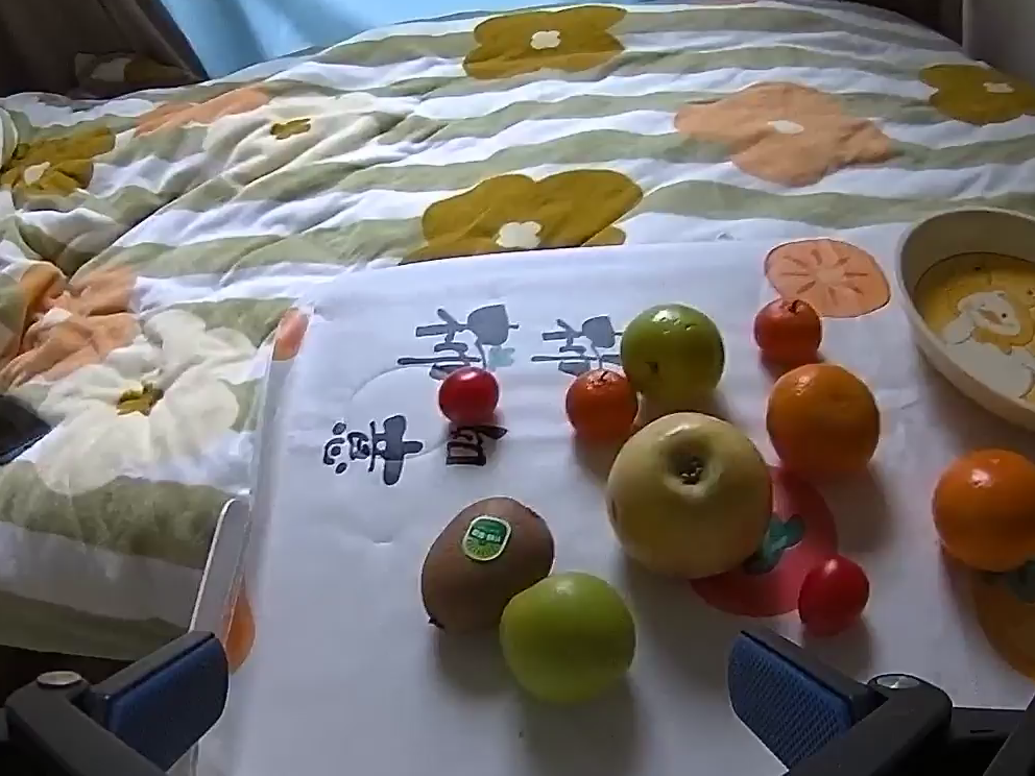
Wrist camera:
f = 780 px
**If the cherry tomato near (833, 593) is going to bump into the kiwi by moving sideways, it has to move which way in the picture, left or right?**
Left

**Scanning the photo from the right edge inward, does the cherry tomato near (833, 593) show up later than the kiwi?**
No

